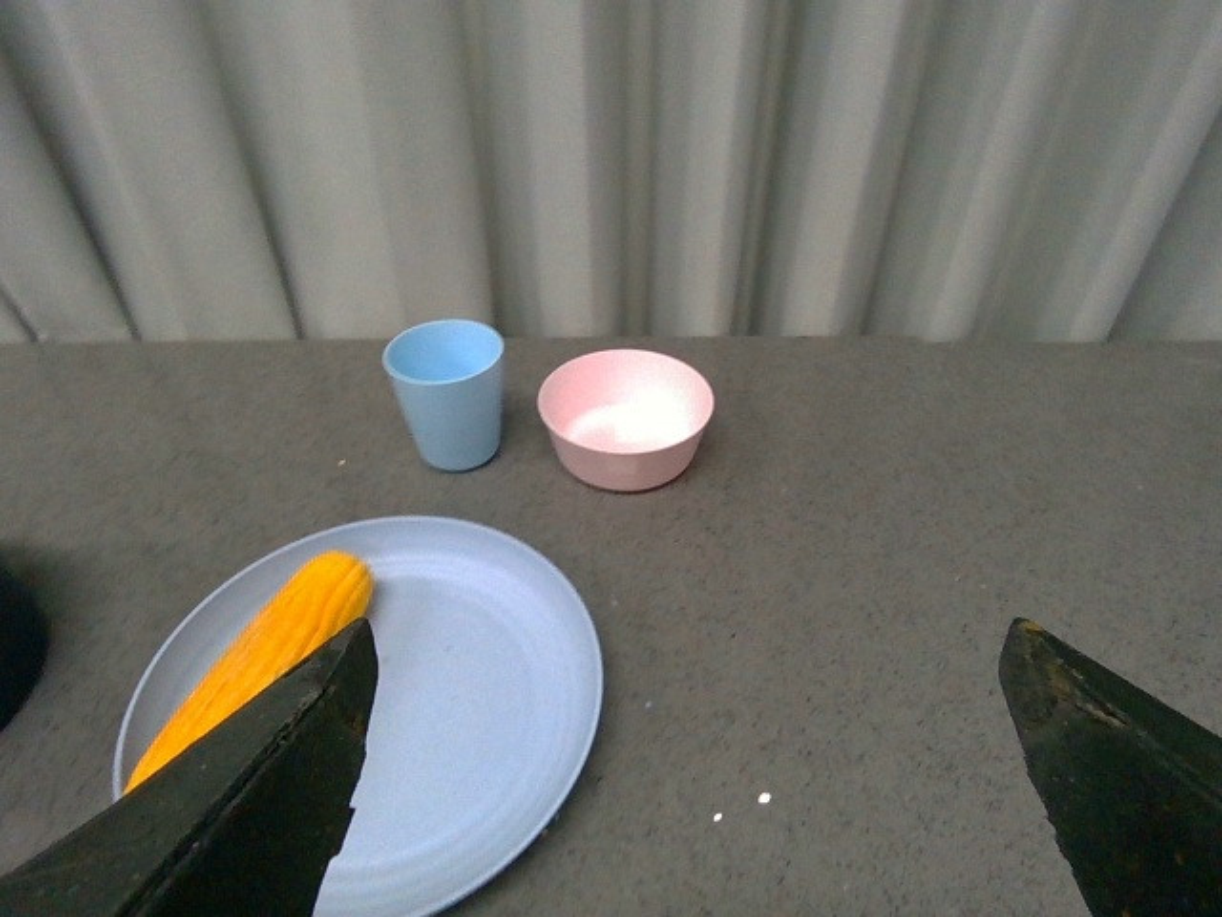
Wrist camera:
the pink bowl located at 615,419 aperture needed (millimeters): 111
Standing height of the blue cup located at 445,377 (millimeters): 81
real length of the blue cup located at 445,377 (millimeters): 101
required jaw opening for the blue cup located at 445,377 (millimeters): 66
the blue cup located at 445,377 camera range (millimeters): 534
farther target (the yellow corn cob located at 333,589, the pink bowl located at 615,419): pink bowl
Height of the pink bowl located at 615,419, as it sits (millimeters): 43
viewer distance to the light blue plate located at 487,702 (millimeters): 381
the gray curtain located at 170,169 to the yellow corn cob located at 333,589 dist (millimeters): 369
